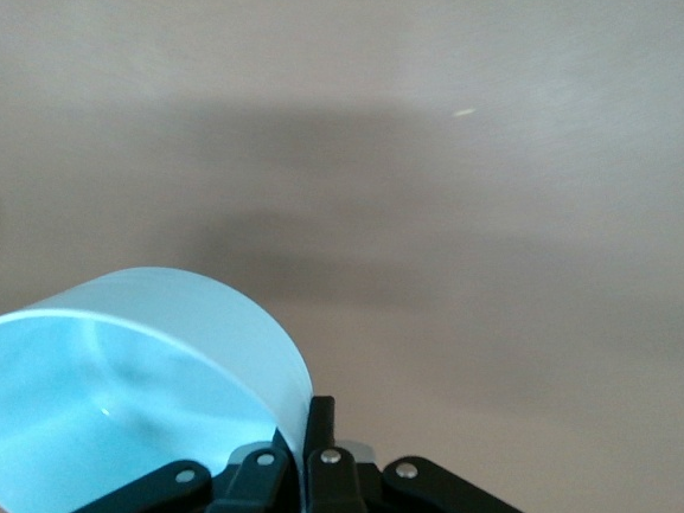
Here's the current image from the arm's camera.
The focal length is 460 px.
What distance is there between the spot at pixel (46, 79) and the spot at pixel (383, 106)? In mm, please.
227 millimetres

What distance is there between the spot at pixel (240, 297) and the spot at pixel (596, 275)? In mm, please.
225 millimetres

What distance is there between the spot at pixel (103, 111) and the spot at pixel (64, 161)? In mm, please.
50 millimetres

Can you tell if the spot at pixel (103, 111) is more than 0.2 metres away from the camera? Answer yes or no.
Yes

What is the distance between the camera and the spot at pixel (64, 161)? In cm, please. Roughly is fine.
32 centimetres

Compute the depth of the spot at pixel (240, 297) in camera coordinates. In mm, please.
143 millimetres

